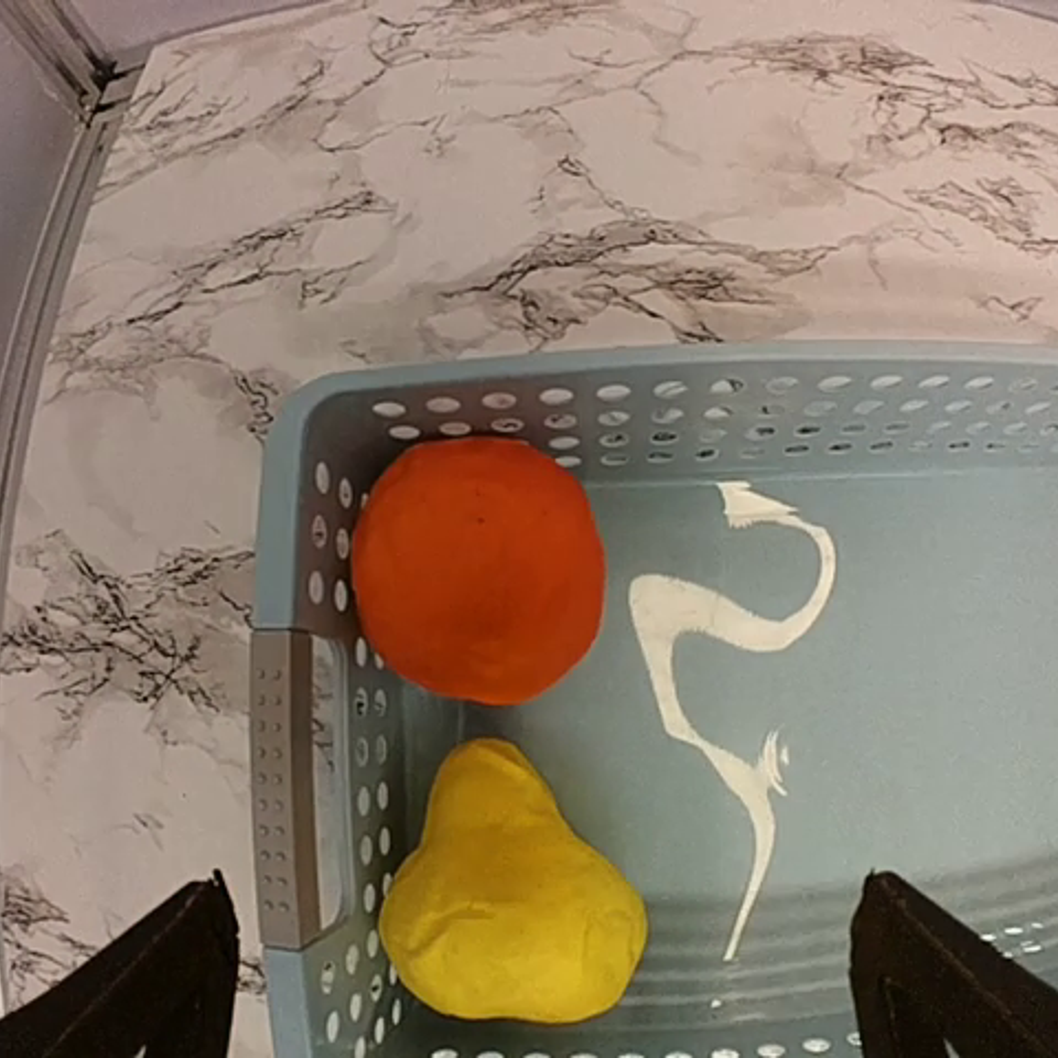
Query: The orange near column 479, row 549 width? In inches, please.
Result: 2.5
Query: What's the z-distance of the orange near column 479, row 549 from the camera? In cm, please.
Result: 18.1
